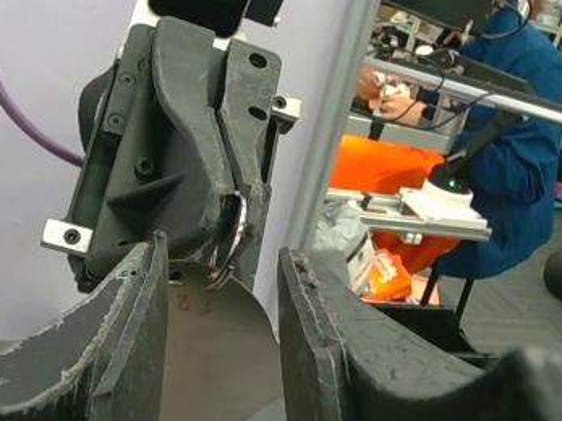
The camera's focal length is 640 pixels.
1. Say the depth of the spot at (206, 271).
155 mm
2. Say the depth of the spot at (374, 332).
93 mm
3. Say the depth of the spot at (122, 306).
102 mm
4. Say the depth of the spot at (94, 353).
83 mm
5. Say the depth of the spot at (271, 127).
265 mm
